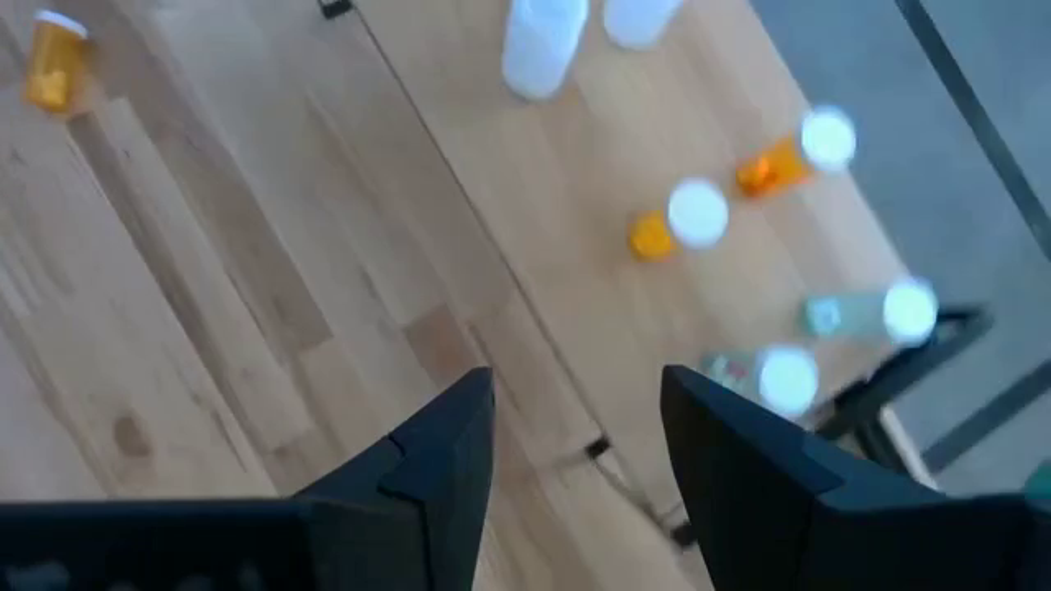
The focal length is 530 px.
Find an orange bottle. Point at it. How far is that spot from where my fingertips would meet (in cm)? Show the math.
Where the fingertips would meet: pixel (587, 387), depth ~ 10.9 cm
Orange bottle: pixel (812, 153), depth ~ 22.9 cm
Ahead = object depth - fingertip depth = 22.9 - 10.9 = 12.0 cm
Right of the fingertips ~ 10.9 cm
Down from the fingertips ~ -8.0 cm
Distance = sqrt(ahead**2 + right**2 + down**2) = sqrt(12.0**2 + 10.9**2 + (-8.0)**2) = 18.1 cm
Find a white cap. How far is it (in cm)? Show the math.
Location: (698, 212)
Edges: (697, 179), (697, 248)
Span in the image = 248 - 179 = 69 px
True span ~ 2.8 cm
Depth = focal length * true span / span in the image = 530 * 2.8 / 69 = 21.5 cm
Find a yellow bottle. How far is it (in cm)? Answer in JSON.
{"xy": [59, 35], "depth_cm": 36.5}
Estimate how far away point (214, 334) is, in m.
0.380
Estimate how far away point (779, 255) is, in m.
0.292
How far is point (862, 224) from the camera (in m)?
0.301
